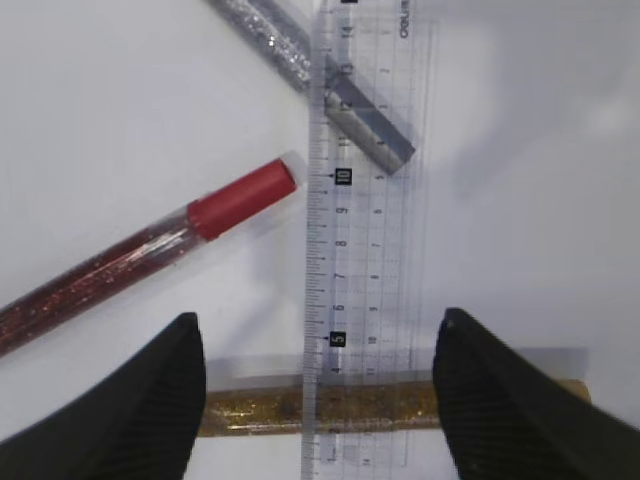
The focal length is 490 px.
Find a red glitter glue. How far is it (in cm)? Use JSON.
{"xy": [140, 255], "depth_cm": 15.3}
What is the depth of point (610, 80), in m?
0.150
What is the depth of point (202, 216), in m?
0.149
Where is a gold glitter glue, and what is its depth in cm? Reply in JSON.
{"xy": [369, 403], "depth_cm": 15.8}
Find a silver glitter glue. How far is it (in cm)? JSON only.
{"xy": [300, 70], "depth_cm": 14.4}
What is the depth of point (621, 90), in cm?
15.0
